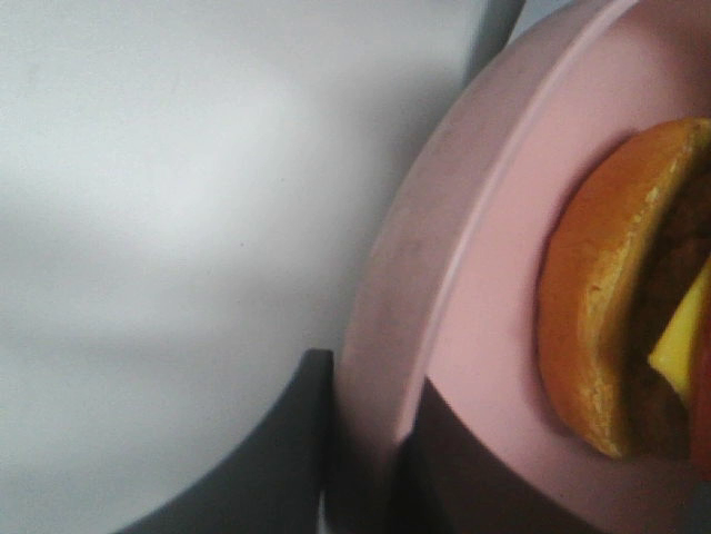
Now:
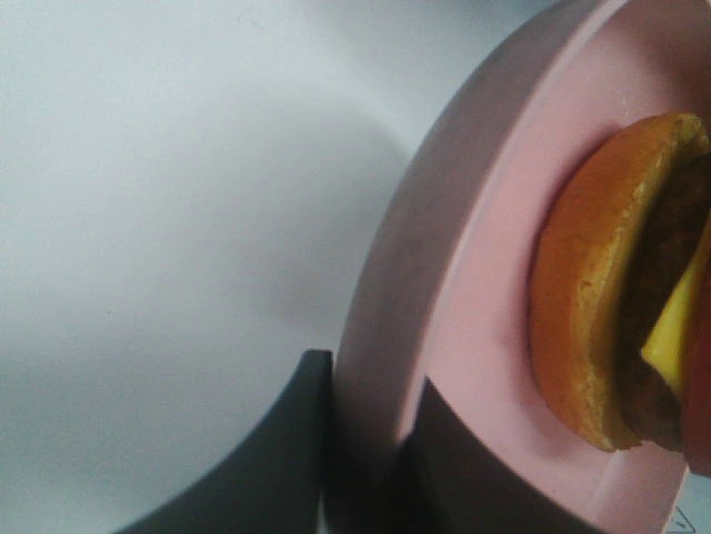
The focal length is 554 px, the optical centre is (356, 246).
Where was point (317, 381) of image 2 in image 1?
on the gripper
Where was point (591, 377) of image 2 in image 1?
moved
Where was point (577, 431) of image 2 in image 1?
moved
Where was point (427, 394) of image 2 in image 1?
on the gripper
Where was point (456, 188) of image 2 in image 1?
moved
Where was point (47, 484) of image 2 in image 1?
out of view
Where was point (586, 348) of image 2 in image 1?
moved
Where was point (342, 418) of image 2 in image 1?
on the gripper
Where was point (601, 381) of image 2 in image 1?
moved
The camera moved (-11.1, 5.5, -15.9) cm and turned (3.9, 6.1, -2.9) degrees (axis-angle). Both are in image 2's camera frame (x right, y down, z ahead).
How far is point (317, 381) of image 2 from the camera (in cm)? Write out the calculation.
In image 1: it moves with the camera, so can't triangulate
Depth by eye: about 9.8 cm
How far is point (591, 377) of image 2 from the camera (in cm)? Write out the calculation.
In image 1: it moved, so can't triangulate
Depth by eye: about 13.9 cm
